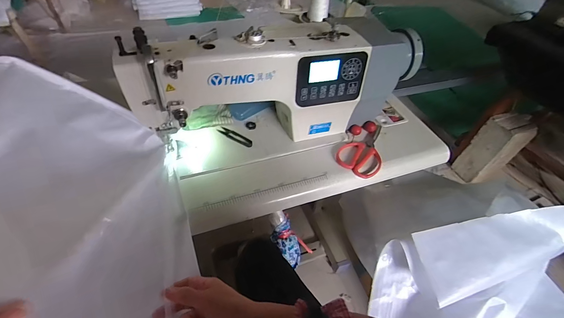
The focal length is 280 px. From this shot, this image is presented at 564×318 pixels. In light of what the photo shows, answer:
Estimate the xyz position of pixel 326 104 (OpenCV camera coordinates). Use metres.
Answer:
(0.097, -0.119, 0.611)

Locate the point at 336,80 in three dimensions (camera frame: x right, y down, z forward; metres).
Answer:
(0.111, -0.160, 0.570)

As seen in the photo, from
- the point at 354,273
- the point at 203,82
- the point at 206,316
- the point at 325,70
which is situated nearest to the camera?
the point at 206,316

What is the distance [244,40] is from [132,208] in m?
0.356

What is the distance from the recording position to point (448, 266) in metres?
0.619

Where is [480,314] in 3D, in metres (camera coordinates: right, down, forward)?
(0.442, 0.344, 0.623)

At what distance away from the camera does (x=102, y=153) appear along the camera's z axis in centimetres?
52.9

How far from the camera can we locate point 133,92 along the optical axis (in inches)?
18.18

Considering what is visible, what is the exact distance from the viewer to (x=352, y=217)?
1028 mm

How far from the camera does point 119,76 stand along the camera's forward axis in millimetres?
438

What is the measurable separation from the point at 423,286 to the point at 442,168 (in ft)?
4.083

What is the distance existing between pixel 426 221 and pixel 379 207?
0.458 ft

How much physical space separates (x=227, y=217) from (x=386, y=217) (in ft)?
1.859

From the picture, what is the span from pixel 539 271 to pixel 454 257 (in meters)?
0.233

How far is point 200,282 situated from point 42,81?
496 millimetres

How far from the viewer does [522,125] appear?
4.321 feet

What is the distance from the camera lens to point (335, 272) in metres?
1.207

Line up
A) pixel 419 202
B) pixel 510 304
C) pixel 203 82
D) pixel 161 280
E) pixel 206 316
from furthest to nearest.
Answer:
pixel 419 202, pixel 510 304, pixel 203 82, pixel 161 280, pixel 206 316

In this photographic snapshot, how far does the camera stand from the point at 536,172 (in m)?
1.573

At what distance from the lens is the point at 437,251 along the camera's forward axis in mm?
631

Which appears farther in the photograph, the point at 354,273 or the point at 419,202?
the point at 354,273

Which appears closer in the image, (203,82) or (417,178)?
(203,82)

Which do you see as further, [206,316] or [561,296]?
[561,296]
